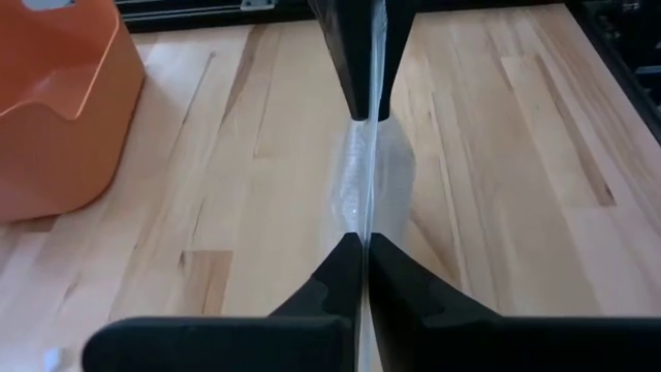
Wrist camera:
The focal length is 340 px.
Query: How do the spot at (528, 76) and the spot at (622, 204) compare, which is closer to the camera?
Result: The spot at (622, 204) is in front.
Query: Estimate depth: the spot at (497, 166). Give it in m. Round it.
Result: Close to 0.31 meters.
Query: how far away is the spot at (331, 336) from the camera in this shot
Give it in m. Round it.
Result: About 0.03 meters from the camera.
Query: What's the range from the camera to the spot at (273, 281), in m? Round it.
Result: Roughly 0.27 meters.
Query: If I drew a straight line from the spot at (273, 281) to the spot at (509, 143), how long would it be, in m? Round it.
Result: ~0.26 meters
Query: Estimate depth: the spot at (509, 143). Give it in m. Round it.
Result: That's 0.32 meters.
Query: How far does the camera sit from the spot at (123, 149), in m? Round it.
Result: Around 0.37 meters.
